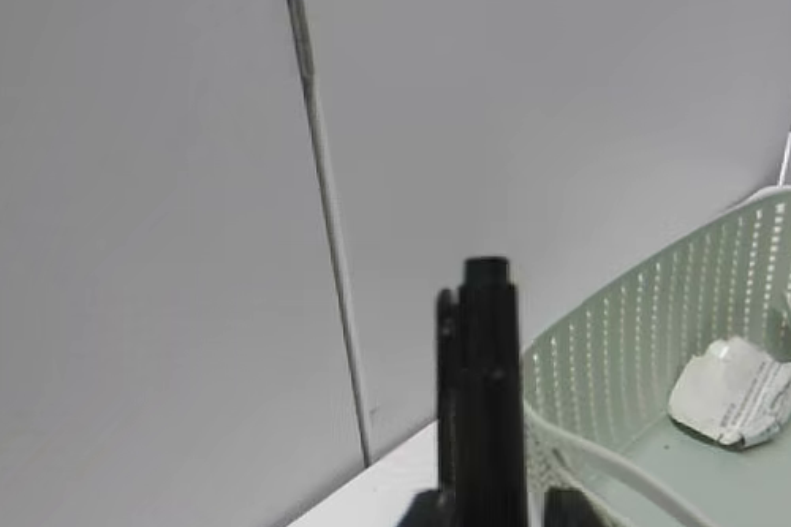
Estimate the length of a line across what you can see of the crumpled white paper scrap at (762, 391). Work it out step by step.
Actual span ≈ 4.6 cm
Edges: (722, 341), (786, 421)
Span in pixels = sqrt((786 - 722)^2 + (421 - 341)^2) = 102 px
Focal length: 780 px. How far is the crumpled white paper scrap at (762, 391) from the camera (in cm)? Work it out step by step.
Depth = focal length * actual span / span in pixels = 780 * 4.6 / 102 = 35.2 cm
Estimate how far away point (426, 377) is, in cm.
35.9
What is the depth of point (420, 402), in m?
0.363
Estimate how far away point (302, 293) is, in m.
0.284
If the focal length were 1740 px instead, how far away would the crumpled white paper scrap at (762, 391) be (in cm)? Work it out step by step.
Depth = focal length * actual span / span in pixels = 1740 * 4.6 / 102 = 78.5 cm
